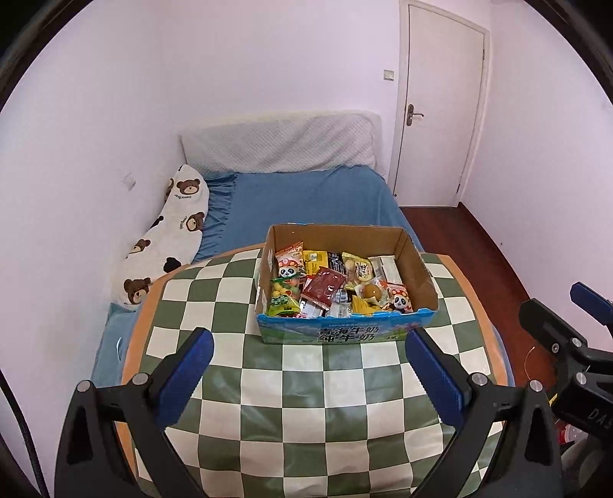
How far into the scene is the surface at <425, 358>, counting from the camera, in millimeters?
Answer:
Around 86 millimeters
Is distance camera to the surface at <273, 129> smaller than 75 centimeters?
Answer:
No
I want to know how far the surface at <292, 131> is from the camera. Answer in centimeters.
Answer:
Around 151.1 centimeters
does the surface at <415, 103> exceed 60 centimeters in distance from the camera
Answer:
Yes
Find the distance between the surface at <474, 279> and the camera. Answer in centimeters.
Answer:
Around 146.2 centimeters
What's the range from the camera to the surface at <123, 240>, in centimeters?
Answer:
Around 92.2 centimeters
